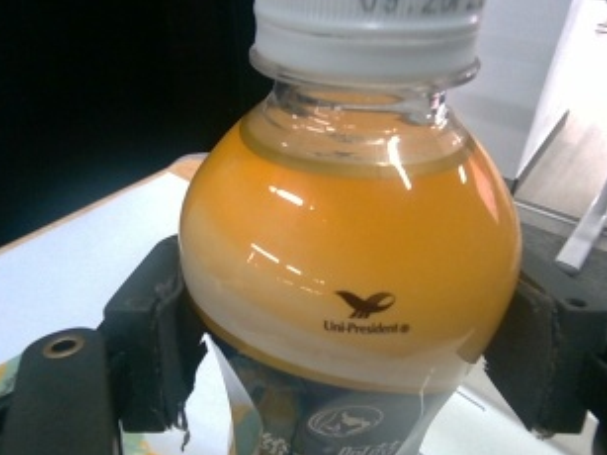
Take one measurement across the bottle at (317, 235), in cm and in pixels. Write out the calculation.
Actual size: about 5.7 cm
Opposite edges: (178, 235), (519, 235)
Apparent size = 519 - 178 = 341 px
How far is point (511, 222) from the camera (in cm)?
7.1
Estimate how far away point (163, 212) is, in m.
0.478
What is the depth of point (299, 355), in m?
0.064
